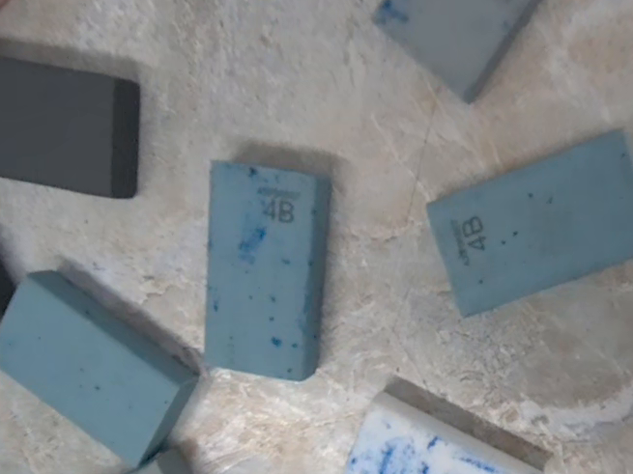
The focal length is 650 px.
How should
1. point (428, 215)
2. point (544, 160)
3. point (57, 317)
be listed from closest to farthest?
point (544, 160) → point (428, 215) → point (57, 317)

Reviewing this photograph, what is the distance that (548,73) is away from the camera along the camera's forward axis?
14.0 cm

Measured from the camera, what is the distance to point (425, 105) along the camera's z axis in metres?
0.150

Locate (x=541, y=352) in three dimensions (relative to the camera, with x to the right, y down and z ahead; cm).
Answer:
(5.2, 2.5, 14.3)

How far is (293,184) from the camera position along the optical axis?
0.500ft

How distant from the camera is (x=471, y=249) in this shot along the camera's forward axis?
139 millimetres

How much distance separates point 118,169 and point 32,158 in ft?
0.063

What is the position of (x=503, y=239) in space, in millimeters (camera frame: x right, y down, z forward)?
(40, 0, 136)

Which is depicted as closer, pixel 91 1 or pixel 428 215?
pixel 428 215

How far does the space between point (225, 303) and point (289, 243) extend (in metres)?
0.021

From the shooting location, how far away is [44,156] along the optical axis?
0.571 ft

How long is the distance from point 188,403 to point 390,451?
2.21 inches

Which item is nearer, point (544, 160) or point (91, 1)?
point (544, 160)

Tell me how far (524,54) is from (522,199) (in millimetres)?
30

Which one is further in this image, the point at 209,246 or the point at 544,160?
the point at 209,246

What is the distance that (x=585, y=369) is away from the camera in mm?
139

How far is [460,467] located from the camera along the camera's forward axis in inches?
5.60

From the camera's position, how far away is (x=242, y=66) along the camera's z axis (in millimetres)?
166

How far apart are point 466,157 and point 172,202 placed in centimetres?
7.2

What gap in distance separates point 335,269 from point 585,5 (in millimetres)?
78

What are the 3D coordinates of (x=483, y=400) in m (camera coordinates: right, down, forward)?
(0.039, 0.036, 0.149)

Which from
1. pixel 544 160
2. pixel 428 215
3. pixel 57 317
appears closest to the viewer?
pixel 544 160

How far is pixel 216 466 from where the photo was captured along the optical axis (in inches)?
6.94
